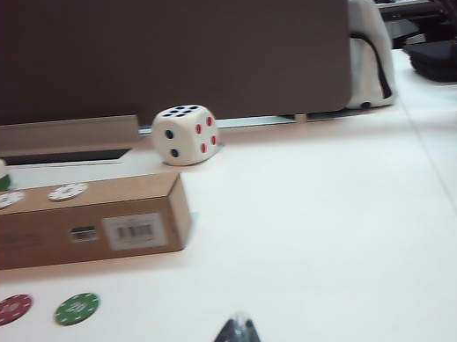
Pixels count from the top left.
Reading the image from left to right, which do you come to first, the large die at (x=185, y=133) or the white chip at (x=67, y=192)? -> The white chip
Suppose someone at the camera is told the large die at (x=185, y=133) is leftward of the white chip at (x=67, y=192). Were they told the truth? -> No
